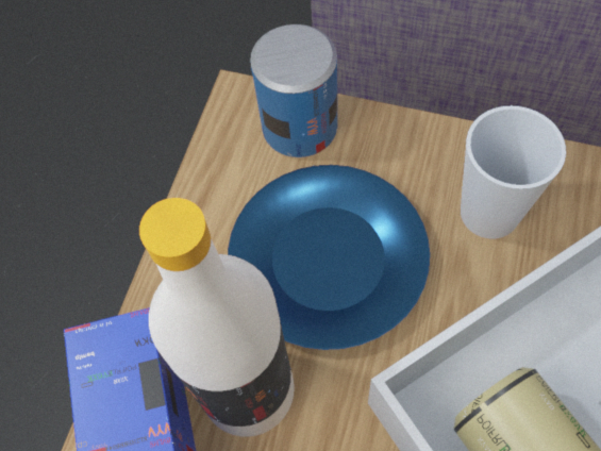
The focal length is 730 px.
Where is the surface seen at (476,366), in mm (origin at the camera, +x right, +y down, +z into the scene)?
(144, 116, 596)

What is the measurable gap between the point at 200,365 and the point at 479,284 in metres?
0.306

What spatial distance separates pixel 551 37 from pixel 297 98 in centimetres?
60.3

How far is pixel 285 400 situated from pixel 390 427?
0.271ft

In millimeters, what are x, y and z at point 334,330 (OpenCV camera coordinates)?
(28, 87, 606)

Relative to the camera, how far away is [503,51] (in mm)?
1107

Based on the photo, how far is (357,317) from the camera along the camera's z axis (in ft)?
2.009

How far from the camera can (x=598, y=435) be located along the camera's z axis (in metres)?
0.567

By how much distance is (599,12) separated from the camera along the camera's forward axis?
98.8 cm

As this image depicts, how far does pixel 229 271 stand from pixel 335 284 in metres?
0.251

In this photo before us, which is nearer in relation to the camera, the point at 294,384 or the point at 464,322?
the point at 464,322

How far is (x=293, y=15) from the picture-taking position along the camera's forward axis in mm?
1650

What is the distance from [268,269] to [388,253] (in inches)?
4.22

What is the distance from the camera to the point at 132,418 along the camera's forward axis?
1.626 ft

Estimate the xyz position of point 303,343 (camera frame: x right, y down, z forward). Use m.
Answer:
(0.003, 0.096, 0.598)

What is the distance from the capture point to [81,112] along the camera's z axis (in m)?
1.557

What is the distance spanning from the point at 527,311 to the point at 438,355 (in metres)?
0.102

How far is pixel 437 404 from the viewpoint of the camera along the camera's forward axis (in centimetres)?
58.4

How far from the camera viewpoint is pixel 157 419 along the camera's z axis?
1.622 ft
